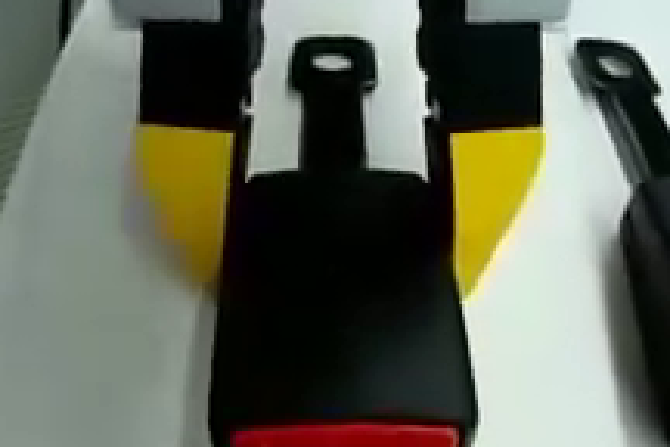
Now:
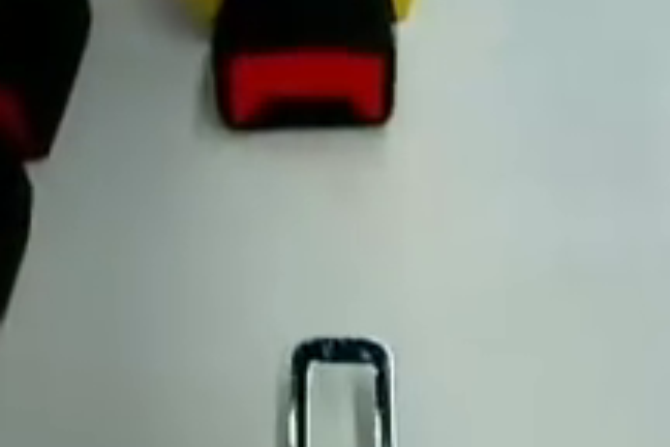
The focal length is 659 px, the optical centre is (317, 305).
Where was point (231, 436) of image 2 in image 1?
out of view
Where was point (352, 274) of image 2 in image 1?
out of view
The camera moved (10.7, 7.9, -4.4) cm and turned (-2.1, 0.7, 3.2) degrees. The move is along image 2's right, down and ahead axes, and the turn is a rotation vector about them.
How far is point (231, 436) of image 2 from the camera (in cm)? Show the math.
Match in image 1: out of view, so can't triangulate
Depth by eye ≈ 15.2 cm
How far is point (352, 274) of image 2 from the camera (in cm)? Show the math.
Match in image 1: out of view, so can't triangulate
Depth by eye ≈ 17.2 cm
